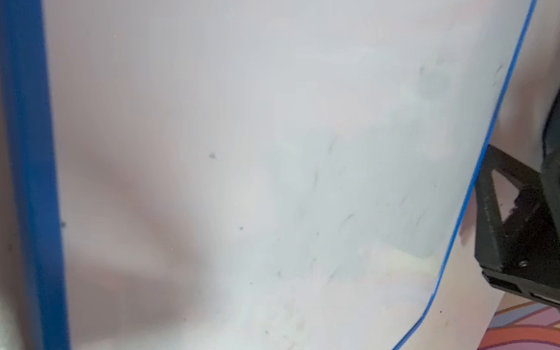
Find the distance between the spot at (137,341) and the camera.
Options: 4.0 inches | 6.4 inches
4.0 inches
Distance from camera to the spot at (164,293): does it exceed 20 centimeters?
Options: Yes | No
No
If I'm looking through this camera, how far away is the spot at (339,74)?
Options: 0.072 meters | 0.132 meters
0.132 meters
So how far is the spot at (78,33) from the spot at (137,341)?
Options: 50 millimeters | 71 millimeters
71 millimeters
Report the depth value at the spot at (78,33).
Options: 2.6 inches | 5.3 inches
2.6 inches
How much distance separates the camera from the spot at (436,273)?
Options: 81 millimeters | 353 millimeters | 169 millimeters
353 millimeters
